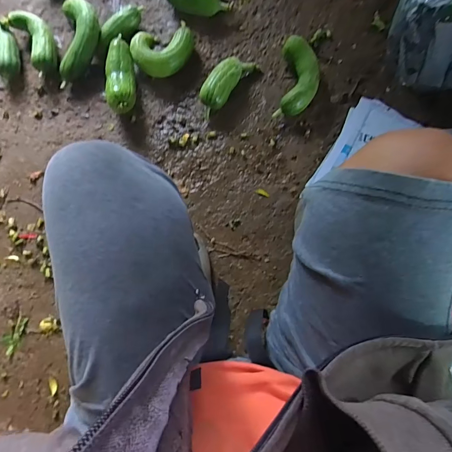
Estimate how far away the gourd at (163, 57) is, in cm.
80.4
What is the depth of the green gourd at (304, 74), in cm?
79.2
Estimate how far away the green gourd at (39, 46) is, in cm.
82.1
